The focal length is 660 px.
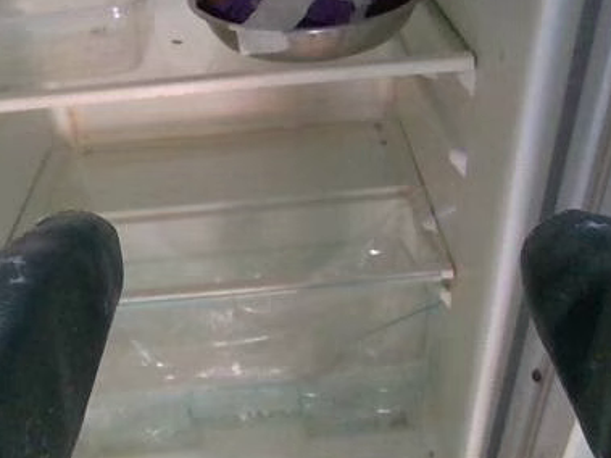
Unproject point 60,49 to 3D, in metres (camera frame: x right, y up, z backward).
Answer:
(-0.157, 0.115, -0.413)

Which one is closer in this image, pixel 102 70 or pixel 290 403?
pixel 102 70

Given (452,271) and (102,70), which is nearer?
(102,70)

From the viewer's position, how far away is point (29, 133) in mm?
637

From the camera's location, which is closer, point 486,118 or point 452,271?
point 486,118

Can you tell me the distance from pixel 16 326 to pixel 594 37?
0.292 metres

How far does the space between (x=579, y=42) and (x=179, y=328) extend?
402 mm

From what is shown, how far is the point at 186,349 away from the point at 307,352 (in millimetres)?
111

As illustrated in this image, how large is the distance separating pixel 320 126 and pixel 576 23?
45.2cm

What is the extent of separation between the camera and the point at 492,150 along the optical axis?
39.9cm

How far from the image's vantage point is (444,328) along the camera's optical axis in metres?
0.571

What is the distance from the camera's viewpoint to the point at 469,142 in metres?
0.439

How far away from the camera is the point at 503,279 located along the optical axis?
0.420 m

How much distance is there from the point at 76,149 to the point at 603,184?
572mm

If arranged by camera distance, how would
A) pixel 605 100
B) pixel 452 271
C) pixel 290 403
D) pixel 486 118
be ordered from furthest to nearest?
pixel 290 403 > pixel 452 271 > pixel 486 118 > pixel 605 100

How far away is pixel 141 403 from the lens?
0.639 meters

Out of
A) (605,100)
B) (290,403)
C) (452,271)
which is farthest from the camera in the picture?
(290,403)

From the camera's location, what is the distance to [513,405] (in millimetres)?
449

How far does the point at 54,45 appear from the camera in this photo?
41.1cm

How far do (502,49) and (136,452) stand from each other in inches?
20.78

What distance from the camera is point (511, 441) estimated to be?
0.463 meters

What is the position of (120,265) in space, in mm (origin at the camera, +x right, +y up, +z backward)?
(-29, -6, -103)

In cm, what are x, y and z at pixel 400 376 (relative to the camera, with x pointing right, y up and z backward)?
(9.1, -14.2, -63.8)
